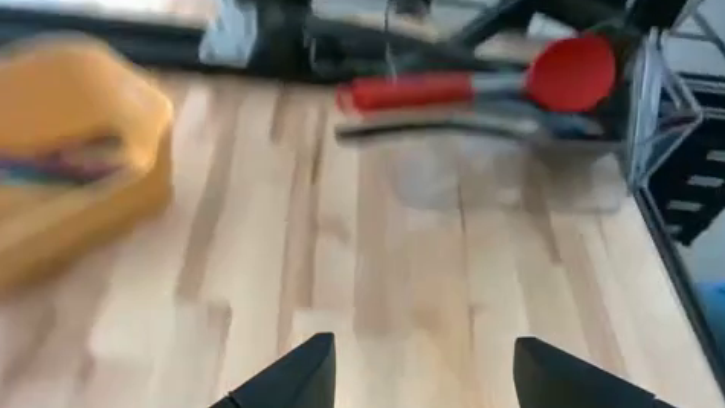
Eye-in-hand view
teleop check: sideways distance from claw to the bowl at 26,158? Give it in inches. left 10.6 in
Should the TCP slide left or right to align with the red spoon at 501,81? right
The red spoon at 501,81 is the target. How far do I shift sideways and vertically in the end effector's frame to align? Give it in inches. right 3.6 in; up 2.4 in
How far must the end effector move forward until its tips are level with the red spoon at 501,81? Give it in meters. 0.358 m
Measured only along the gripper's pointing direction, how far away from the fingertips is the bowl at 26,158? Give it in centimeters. 26.3 cm
